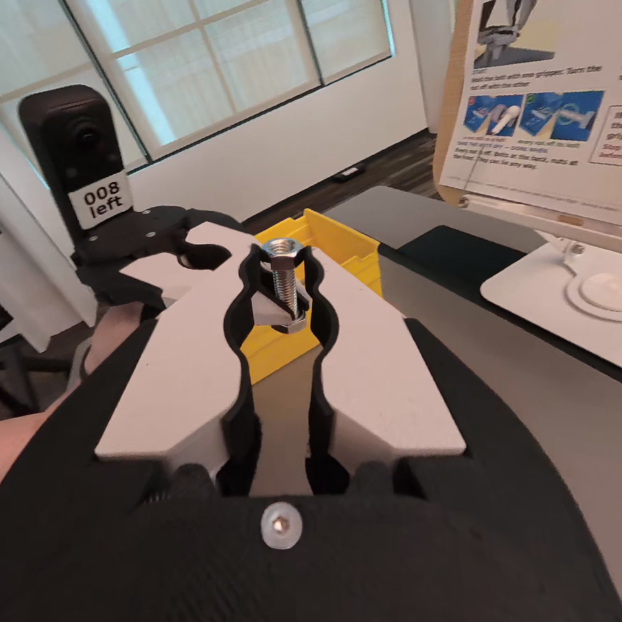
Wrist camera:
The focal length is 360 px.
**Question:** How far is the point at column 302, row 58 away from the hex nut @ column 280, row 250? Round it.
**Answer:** 322 cm

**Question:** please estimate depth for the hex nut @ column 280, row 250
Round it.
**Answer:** 15 cm

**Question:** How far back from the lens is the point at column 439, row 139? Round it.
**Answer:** 41 cm

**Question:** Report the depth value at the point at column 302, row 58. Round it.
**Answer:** 266 cm

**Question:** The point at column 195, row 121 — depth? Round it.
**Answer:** 253 cm

